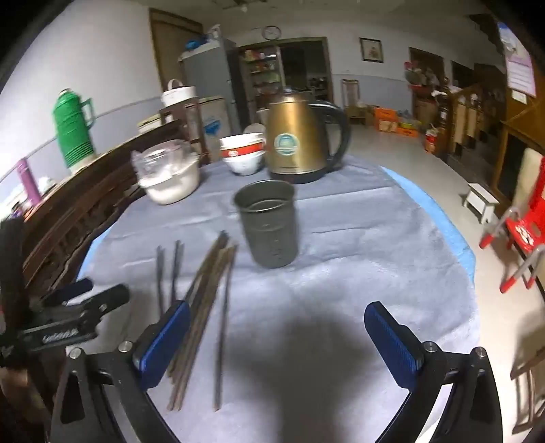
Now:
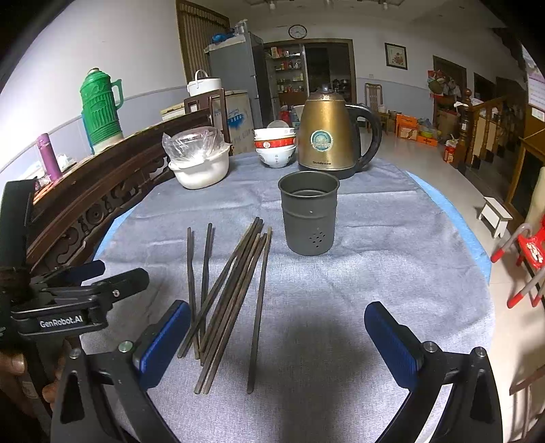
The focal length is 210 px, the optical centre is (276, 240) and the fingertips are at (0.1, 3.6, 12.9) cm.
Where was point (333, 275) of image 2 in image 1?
[296, 287]
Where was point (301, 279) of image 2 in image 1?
[264, 295]
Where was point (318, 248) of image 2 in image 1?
[281, 260]
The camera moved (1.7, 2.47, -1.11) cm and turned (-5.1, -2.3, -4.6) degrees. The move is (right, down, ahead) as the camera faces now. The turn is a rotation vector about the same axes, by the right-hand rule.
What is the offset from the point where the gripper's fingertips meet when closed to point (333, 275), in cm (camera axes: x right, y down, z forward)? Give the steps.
In image 1: (296, 287)
Lens distortion: too large to triangulate
Depth ≈ 27.1 cm
Right of the camera ≈ 7.7 cm
Down from the camera ≈ 4.7 cm
Offset = (right, down, depth) − fingertips = (7.7, 4.7, 27.1) − (0.1, 3.6, 12.9) = (7.6, 1.1, 14.2) cm
If I closed now, would that point be between the fingertips? no
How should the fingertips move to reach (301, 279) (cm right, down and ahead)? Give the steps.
In image 1: (264, 295)
Lens distortion: too large to triangulate
Depth ≈ 27.2 cm
Right of the camera ≈ 3.4 cm
Down from the camera ≈ 5.2 cm
Offset = (right, down, depth) − fingertips = (3.4, 5.2, 27.2) − (0.1, 3.6, 12.9) = (3.3, 1.6, 14.3) cm
If I closed now, would that point be between the fingertips? no
